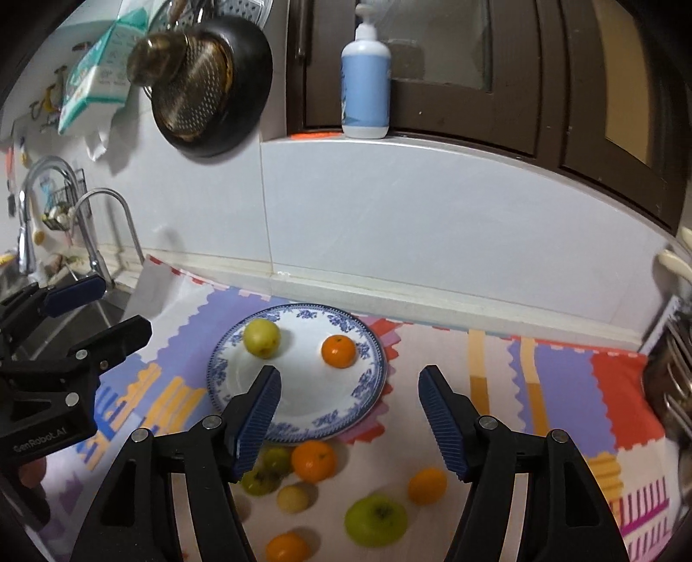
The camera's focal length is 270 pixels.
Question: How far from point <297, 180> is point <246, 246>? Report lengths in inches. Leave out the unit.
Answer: 5.7

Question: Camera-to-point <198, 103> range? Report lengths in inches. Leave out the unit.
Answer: 9.0

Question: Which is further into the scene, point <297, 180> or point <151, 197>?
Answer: point <151, 197>

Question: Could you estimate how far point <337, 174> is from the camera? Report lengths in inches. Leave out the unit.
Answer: 11.8

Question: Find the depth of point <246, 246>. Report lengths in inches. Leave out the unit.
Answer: 15.7

